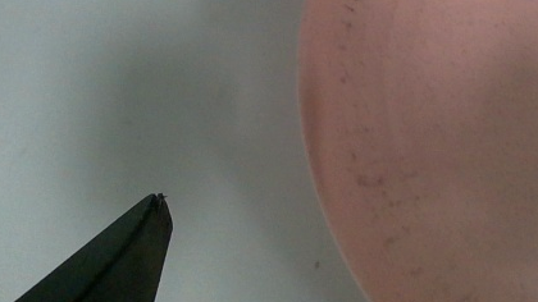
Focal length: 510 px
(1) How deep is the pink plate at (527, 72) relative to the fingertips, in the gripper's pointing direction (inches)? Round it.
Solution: 3 in
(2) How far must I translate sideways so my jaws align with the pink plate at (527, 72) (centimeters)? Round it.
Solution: Right: 6 cm
